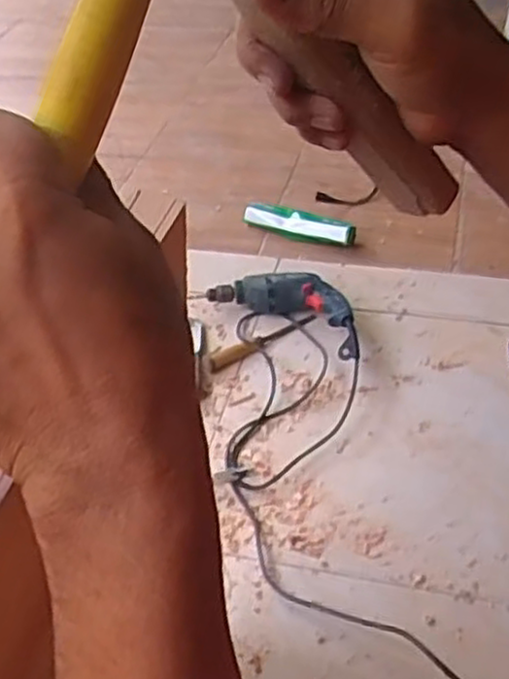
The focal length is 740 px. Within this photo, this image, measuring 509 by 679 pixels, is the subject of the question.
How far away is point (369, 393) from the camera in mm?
1184

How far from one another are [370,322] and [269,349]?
0.186 meters

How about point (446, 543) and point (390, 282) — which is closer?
point (446, 543)

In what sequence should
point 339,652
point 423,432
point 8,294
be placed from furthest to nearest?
point 423,432 → point 339,652 → point 8,294

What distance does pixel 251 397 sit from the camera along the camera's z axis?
1198 mm

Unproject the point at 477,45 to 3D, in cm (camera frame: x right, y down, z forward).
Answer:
(10.1, -13.3, 32.2)

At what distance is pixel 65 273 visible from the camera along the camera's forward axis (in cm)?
24.0

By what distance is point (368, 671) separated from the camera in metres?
0.891

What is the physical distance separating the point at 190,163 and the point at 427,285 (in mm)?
741

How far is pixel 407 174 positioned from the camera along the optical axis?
0.386m

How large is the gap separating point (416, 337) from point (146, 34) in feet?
5.599

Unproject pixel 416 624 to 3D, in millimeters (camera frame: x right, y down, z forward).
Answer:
(197, 344, 921)

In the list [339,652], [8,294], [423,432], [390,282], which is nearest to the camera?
[8,294]

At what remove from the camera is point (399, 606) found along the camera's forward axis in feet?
3.086

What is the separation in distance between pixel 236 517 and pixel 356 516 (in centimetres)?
16.4

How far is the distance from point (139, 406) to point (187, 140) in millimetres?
1660

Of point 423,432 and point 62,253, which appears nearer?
point 62,253

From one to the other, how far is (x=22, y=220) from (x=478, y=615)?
851 millimetres

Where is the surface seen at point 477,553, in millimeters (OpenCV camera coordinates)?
(290, 276, 974)

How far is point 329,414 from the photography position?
1.162 m

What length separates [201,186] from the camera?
1762 mm

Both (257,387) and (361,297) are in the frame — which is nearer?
(257,387)

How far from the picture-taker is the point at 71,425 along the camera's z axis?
24.3cm
